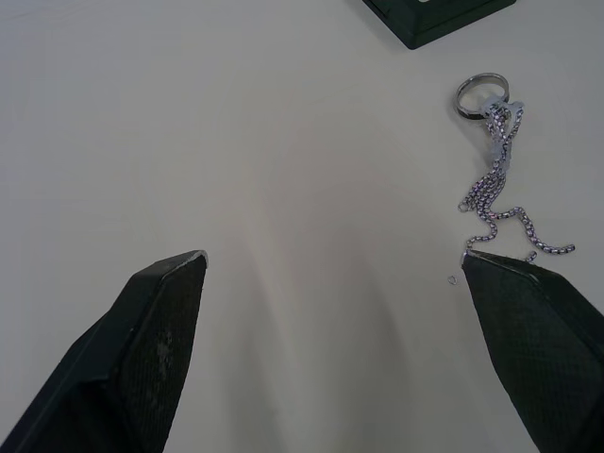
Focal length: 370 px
* **shallower of the spot at [404, 418] and the spot at [507, 388]:** the spot at [507, 388]
* **the spot at [253, 250] range from camera:** 155 mm
* **camera range to the spot at [460, 184]:** 160 mm
* **the spot at [303, 257] range from camera:** 152 mm
* **measured depth of the spot at [403, 240]:** 150 mm
